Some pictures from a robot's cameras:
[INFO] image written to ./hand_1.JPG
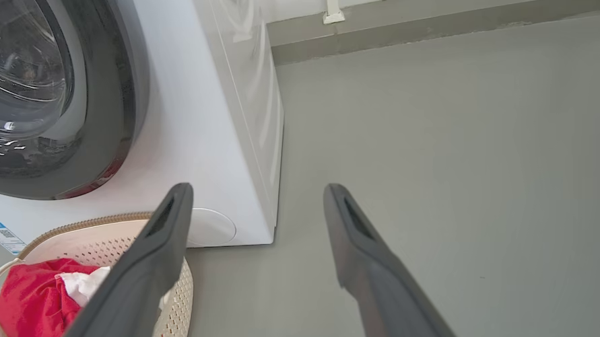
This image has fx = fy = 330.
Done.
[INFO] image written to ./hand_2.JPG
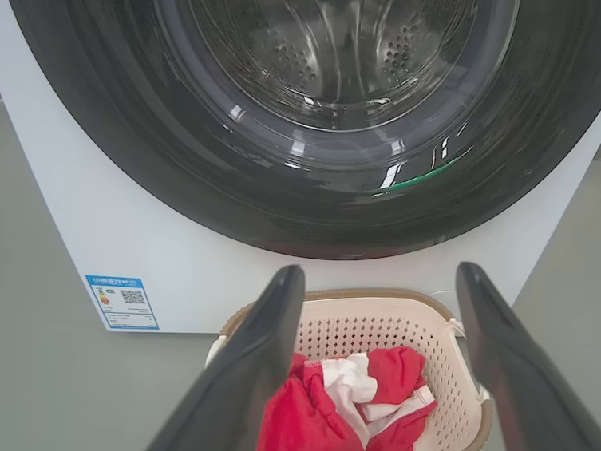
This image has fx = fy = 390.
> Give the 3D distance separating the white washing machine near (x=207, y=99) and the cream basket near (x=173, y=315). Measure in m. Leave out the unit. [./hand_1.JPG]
0.287
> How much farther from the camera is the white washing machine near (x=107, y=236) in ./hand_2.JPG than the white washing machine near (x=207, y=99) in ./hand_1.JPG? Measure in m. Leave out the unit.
0.105
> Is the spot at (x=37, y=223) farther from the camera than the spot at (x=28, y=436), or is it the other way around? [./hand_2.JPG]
spot at (x=37, y=223)
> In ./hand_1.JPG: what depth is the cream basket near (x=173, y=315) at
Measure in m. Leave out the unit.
0.420
